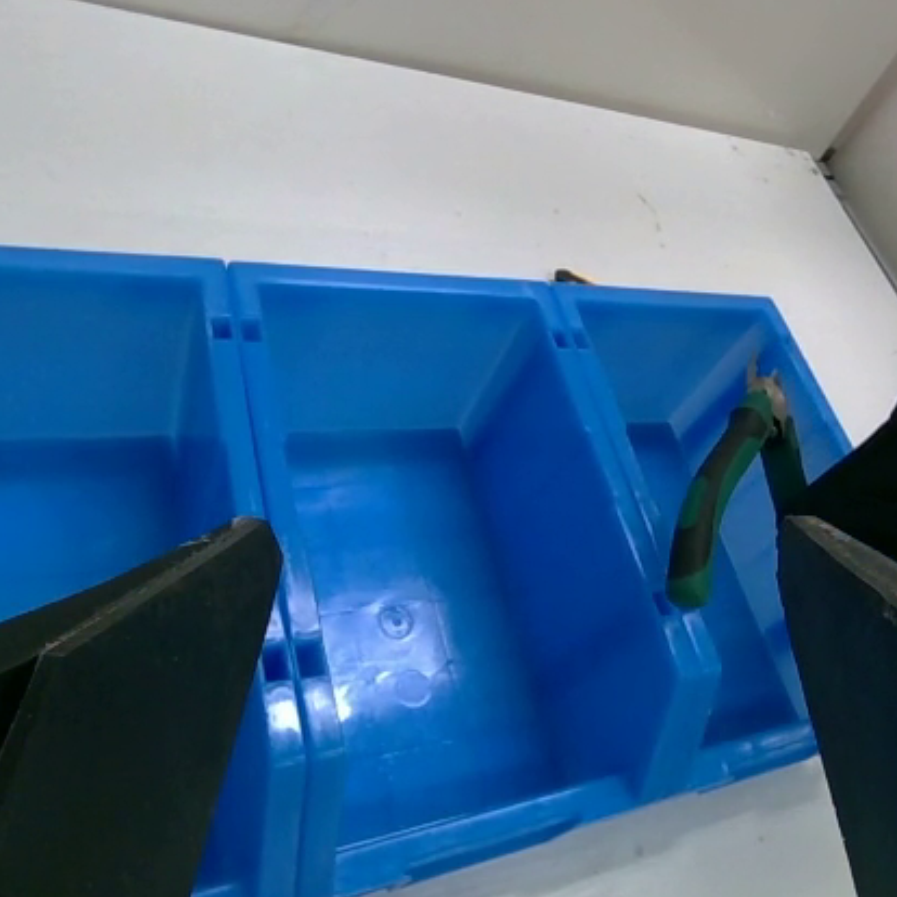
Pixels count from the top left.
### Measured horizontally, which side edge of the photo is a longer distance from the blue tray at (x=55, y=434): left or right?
right

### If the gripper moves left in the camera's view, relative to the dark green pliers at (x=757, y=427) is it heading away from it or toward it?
away from it

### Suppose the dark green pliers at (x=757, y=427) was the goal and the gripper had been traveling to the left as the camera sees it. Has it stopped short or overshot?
overshot

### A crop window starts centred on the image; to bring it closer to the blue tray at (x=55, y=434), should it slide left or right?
left

